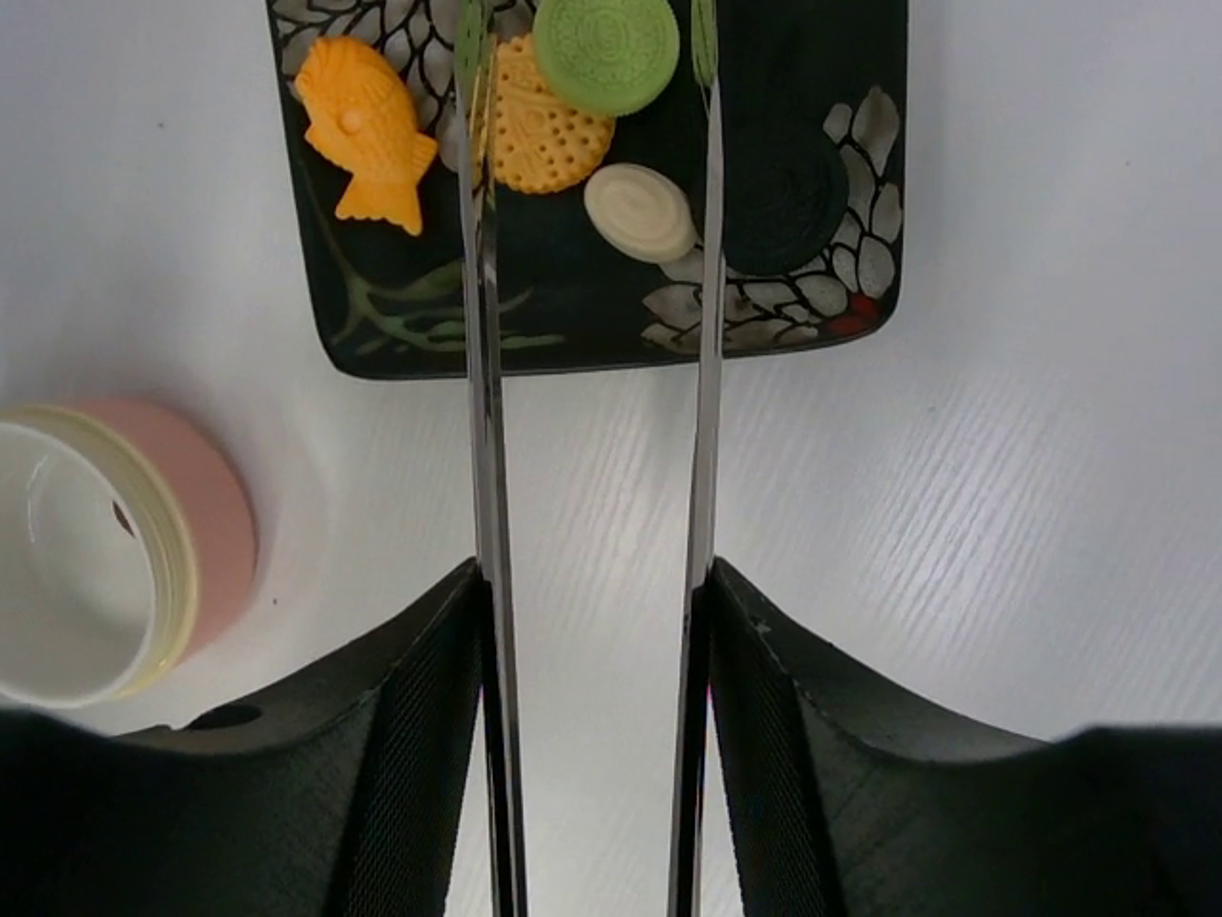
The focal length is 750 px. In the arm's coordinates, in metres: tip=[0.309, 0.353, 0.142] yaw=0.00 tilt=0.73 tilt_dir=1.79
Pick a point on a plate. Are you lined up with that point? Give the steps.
Plate: at (575, 316)
Going straight down, the gripper lands at: (664, 466)
Error right in the image ≈ -0.028 m
Error up in the image ≈ 0.052 m
Image right, in the arm's axes = (cos(yaw), sin(yaw)) = (cos(0.00), sin(0.00)) = (1.000, 0.000)
Image up, in the arm's axes = (-sin(yaw), cos(yaw)) = (0.000, 1.000)
Move = error right × image right + error up × image up = -0.028 × (1.000, 0.000) + 0.052 × (0.000, 1.000) = (-0.028, 0.052) m
Goal = tip + move = (0.309, 0.353) + (-0.028, 0.052) = (0.281, 0.405) m
Distance to move = √((-0.028)² + 0.052²) = 0.059 m
Lined up (within 0.02 m)? 0.059 ≥ 0.02, so no
